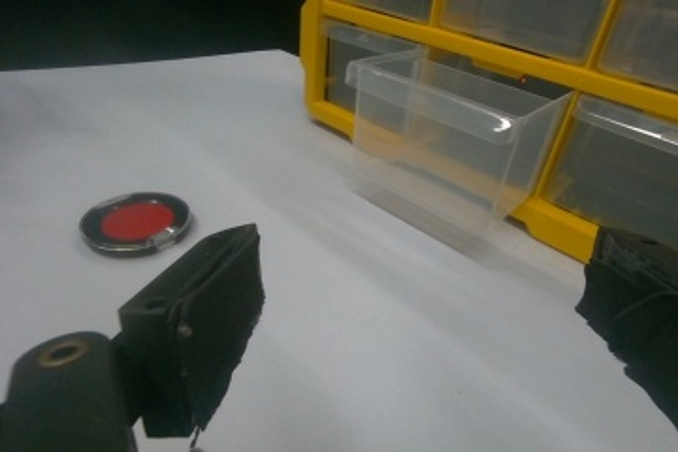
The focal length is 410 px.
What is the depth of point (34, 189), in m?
0.283
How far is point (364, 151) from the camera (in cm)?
29.1
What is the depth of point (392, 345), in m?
0.210
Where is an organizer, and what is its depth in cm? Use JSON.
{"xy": [477, 34], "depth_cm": 29.6}
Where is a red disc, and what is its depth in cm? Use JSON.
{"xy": [136, 221], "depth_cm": 25.4}
